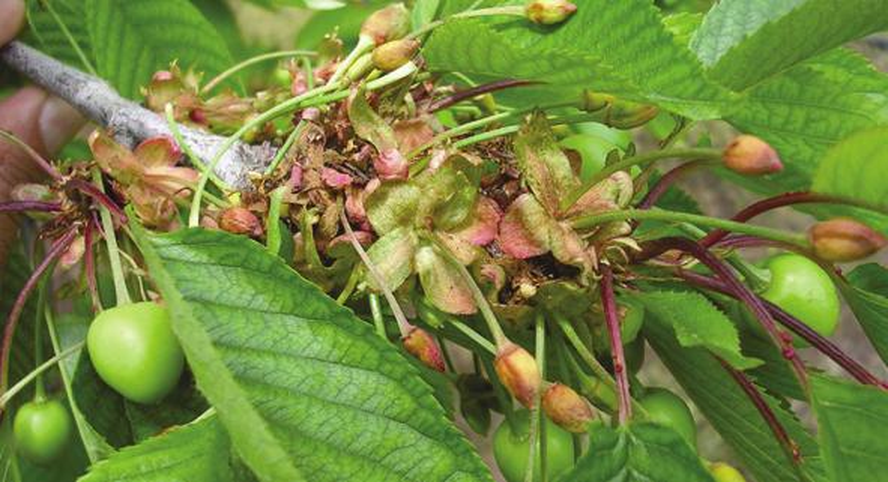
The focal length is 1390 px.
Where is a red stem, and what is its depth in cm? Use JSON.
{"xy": [798, 331], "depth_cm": 18.9}
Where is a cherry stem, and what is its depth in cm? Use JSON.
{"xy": [688, 218], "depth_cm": 17.7}
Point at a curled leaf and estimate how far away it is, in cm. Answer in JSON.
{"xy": [544, 162], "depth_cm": 18.9}
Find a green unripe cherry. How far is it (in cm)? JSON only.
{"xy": [135, 352], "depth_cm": 19.9}
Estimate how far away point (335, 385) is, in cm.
17.9
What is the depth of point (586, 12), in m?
0.20
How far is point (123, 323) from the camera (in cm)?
20.0
